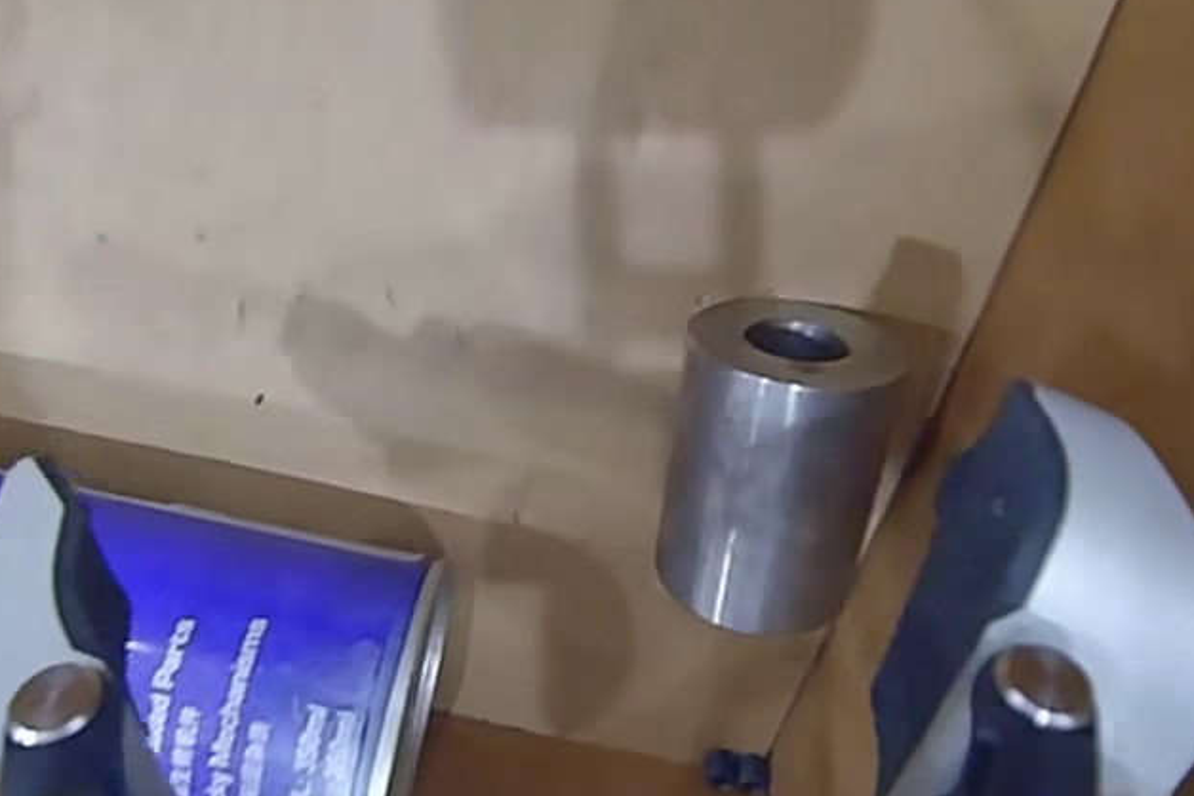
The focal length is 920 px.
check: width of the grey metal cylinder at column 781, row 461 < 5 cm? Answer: Yes
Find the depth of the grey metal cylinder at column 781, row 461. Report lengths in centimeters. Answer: 15.1
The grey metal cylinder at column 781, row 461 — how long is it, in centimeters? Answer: 6.1
